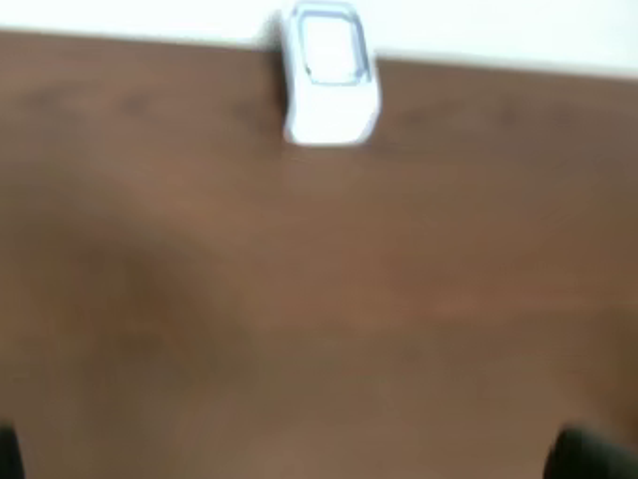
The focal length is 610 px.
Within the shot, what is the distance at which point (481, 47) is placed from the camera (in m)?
0.762

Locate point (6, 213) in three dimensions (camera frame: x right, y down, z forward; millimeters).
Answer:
(-261, -22, 494)

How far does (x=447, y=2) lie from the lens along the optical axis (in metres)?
0.695

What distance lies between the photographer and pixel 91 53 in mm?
615

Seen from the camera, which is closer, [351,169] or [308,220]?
[308,220]

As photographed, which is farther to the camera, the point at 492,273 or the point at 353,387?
the point at 492,273

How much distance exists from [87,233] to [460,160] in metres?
0.405

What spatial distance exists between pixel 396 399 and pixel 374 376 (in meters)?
0.026

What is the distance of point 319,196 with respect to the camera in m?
0.601

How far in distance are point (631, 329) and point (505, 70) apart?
1.192 ft

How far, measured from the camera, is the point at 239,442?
453mm

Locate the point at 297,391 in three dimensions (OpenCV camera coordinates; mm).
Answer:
(-18, 122, 487)

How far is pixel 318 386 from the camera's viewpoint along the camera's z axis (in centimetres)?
49.5

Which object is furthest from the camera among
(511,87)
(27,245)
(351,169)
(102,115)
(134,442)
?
(511,87)

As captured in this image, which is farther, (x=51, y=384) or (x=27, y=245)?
(x=27, y=245)

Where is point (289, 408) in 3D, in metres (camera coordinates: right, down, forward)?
(-0.024, 0.133, 0.478)

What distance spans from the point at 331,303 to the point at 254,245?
0.284 feet

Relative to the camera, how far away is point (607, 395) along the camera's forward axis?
571mm

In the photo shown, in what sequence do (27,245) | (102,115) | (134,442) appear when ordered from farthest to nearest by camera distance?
(102,115), (27,245), (134,442)

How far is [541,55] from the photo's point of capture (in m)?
0.798

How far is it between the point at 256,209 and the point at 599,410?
0.361 m

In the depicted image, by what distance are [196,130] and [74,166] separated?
0.124 metres

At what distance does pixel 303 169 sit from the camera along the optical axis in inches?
24.12
